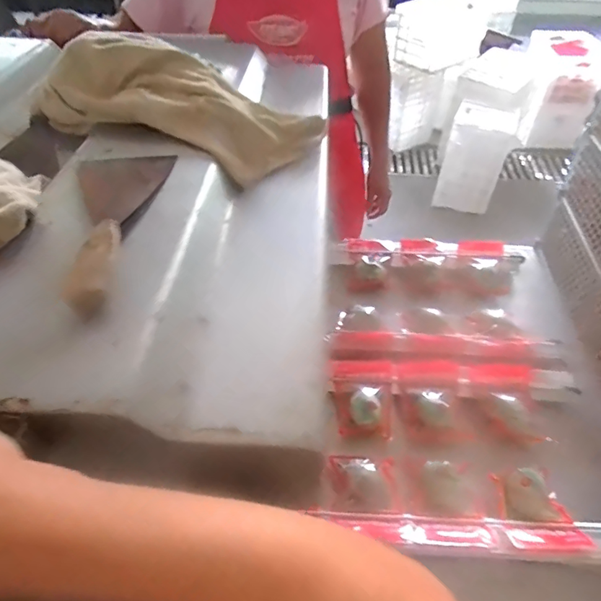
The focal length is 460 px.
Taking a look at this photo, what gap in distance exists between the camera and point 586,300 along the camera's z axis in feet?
3.252

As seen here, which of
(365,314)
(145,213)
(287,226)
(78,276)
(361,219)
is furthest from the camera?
(361,219)

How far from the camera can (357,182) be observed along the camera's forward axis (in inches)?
45.81

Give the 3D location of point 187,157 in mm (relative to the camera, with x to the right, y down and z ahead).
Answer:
(-114, -144, 468)

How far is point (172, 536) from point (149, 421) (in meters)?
0.086

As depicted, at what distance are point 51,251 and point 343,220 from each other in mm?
856

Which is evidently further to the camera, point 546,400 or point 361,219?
point 361,219

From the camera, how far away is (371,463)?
0.606m

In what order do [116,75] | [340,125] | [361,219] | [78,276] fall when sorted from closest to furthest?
1. [78,276]
2. [116,75]
3. [340,125]
4. [361,219]

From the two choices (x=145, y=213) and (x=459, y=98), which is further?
(x=459, y=98)

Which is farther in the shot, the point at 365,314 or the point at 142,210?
the point at 365,314

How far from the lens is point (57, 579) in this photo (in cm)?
19.0

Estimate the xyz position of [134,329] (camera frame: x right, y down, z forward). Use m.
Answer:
(-0.118, 0.021, 0.328)

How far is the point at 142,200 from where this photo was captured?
404 millimetres

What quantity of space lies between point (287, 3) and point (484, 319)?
0.687 meters

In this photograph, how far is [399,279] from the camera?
87.5 cm

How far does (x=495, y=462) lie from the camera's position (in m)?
0.620

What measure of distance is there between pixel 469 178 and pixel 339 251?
1.678 m

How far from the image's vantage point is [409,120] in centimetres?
262.9

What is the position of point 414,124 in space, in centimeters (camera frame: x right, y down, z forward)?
(65.9, -101.6, 266.7)

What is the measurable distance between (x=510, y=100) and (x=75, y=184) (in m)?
2.401

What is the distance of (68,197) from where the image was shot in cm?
41.6

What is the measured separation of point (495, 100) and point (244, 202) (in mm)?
2339
